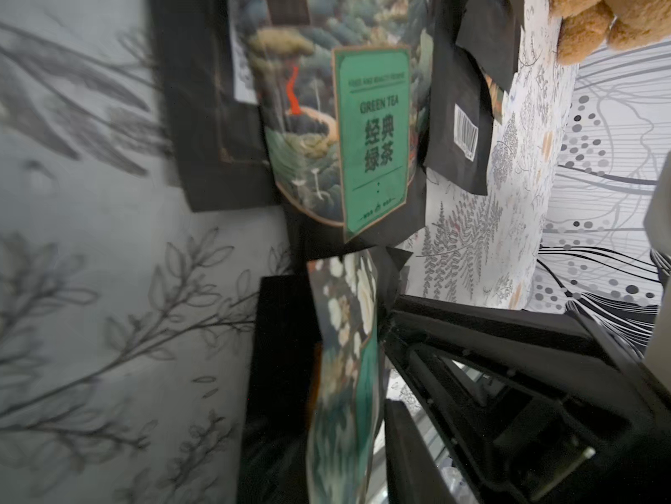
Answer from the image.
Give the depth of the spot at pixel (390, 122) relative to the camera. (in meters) 0.090 meters
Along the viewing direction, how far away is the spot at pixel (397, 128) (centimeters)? 9.3 centimeters
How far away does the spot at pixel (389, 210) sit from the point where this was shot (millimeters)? 102 millimeters
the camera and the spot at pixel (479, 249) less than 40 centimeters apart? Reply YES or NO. YES
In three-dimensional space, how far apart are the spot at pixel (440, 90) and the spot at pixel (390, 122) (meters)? 0.041 meters
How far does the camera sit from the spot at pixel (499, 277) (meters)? 0.303 meters
